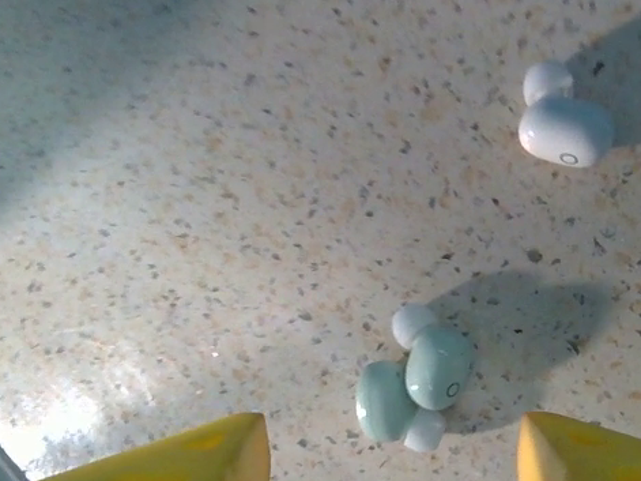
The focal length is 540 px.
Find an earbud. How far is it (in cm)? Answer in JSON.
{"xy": [568, 131], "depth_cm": 12.0}
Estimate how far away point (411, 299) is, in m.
0.150
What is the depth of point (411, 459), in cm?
15.0
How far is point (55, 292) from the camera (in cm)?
20.8
